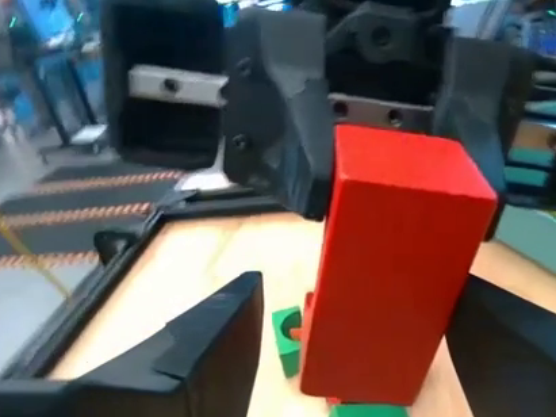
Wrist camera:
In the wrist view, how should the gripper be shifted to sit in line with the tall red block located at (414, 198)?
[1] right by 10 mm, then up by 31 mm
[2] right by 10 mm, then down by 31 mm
1
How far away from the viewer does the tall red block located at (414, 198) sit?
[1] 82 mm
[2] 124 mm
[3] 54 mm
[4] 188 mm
1
